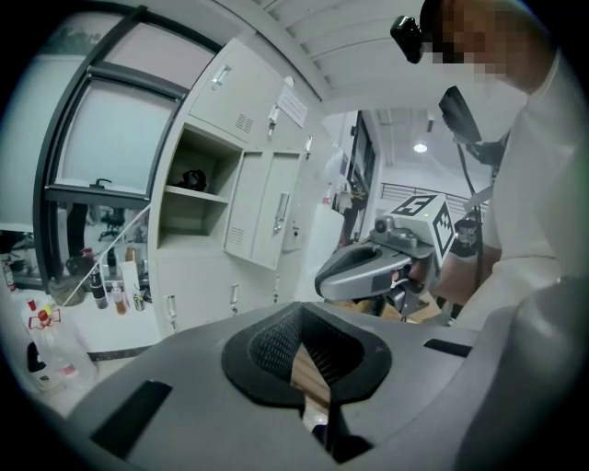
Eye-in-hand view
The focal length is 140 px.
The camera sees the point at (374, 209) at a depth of 504.7 cm.
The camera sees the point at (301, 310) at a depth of 10.0 cm.
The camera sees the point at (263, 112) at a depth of 49.4 cm.
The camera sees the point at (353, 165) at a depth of 310.7 cm.
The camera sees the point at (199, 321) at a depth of 48.8 cm.
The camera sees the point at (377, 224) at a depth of 17.8 cm.
